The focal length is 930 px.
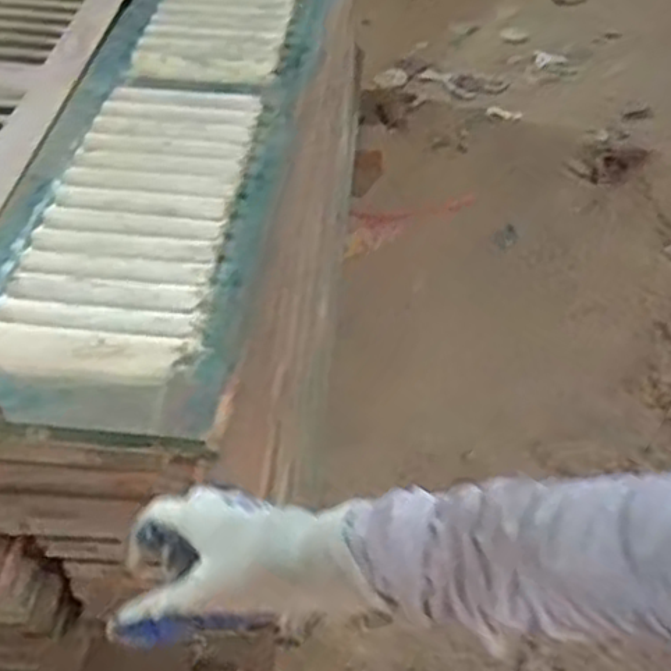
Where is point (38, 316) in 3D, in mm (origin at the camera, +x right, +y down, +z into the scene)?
(-322, -22, 1026)

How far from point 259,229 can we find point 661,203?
1.537 m

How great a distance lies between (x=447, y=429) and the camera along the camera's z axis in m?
1.873

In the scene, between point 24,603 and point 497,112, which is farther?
point 497,112

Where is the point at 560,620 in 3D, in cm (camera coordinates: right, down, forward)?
(11.0, 13.8, 46.1)

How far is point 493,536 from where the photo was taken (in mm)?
457

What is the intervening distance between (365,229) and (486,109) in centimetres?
67.4

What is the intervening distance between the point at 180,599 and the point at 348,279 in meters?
1.560

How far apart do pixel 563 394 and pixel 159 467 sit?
128.0 cm

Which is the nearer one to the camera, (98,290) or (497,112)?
(98,290)

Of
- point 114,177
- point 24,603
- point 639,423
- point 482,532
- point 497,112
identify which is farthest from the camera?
point 497,112

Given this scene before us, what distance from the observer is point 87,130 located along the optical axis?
51.32 inches

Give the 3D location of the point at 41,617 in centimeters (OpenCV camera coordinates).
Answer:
(-41.8, 39.8, 138.5)

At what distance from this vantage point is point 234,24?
1.527 meters

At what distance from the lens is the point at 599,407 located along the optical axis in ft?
6.693

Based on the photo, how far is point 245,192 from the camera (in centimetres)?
120.5

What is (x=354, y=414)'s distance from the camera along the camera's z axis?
1.797 m

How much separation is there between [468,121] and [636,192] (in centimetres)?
58.1

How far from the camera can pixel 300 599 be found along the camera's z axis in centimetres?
50.0

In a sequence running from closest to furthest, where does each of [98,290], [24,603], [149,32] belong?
[98,290]
[24,603]
[149,32]

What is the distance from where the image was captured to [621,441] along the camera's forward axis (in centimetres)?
185.4

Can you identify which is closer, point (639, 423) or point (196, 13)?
point (196, 13)

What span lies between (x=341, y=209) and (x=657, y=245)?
0.783 m
